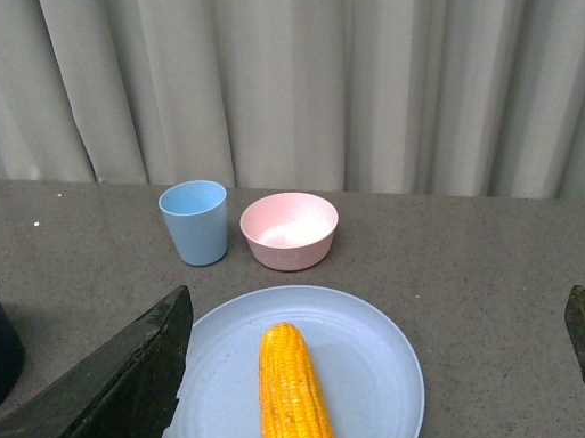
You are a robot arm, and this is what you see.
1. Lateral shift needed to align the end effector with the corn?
Maybe 3.6cm left.
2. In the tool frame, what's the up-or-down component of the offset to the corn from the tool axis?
A correction of 23.3cm down.
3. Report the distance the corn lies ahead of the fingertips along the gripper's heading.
About 14.4cm.
